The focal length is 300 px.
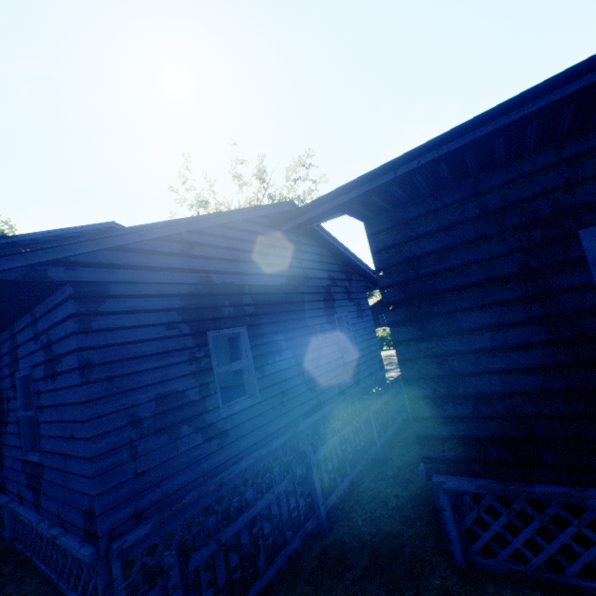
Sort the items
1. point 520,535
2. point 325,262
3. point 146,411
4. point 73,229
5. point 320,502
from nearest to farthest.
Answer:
point 520,535
point 146,411
point 320,502
point 325,262
point 73,229

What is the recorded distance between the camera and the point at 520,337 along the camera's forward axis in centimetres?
322

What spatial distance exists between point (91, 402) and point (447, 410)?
4.58 metres

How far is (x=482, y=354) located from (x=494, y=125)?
92.8 inches

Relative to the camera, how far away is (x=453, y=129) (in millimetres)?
2373

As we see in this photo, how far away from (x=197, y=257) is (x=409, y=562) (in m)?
5.81

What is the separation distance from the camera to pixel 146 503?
418 cm

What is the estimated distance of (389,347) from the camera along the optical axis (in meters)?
28.7

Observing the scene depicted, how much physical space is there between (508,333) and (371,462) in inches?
192

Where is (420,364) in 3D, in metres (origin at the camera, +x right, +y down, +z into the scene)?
(1.57, 0.85, 3.83)

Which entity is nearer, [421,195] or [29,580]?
[421,195]

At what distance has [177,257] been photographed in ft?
18.2

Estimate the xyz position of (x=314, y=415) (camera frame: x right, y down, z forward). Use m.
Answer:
(0.41, 2.96, 7.50)

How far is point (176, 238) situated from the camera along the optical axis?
5.62 metres

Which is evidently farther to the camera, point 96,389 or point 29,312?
point 29,312

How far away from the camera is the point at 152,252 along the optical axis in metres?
5.16

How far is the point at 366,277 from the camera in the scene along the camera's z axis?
484 inches

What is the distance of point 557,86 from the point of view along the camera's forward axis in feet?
6.76

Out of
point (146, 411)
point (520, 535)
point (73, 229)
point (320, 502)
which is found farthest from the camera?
point (73, 229)

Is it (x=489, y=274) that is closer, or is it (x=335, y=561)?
(x=489, y=274)

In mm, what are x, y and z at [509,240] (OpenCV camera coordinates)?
(2315, -626, 3256)

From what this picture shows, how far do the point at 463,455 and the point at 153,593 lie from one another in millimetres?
3532

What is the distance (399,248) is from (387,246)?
15 cm
